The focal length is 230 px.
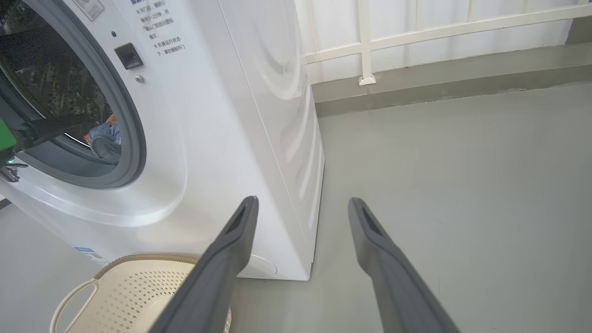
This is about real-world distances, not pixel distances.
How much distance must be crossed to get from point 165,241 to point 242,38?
0.369 meters

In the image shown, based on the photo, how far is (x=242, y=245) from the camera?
0.074 meters

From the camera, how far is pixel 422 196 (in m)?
0.531

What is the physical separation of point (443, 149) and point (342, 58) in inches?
21.74

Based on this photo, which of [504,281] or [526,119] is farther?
[526,119]

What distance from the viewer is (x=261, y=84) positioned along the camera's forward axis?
280 millimetres

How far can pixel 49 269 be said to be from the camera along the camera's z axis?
65.6 centimetres

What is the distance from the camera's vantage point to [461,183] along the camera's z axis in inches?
20.91

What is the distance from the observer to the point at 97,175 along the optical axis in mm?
359

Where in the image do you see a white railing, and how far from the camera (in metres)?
(365, 42), 0.833 metres

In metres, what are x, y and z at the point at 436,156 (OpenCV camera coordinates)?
(0.385, -0.031, 0.623)

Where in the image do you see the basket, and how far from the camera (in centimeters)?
(139, 296), 47.6 centimeters

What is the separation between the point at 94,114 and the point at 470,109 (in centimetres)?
107.1

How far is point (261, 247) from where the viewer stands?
370mm

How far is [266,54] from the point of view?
0.301 m

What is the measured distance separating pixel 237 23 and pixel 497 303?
0.530 meters

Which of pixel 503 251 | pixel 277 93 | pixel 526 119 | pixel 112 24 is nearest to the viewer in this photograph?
pixel 112 24

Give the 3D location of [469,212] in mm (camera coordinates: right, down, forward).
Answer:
(363, 94, 470)

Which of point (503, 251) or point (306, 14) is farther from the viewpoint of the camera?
point (306, 14)
